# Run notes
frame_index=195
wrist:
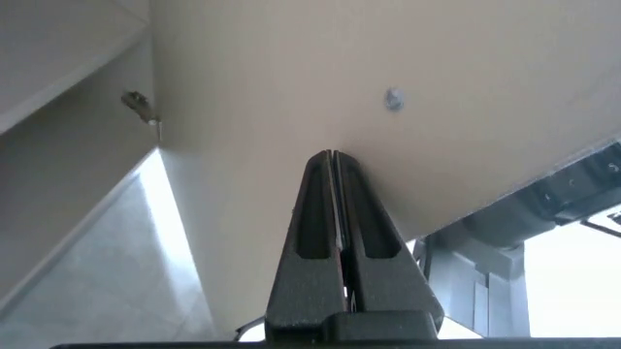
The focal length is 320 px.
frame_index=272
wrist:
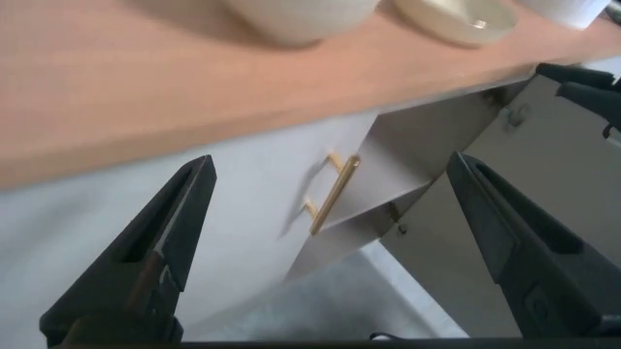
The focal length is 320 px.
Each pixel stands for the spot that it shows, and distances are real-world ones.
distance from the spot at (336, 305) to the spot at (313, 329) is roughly 4.0 inches
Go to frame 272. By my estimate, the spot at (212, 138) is 8.3 inches from the camera.
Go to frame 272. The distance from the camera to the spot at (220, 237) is 15.2 inches.
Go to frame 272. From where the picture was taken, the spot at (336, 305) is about 38.8 inches away.
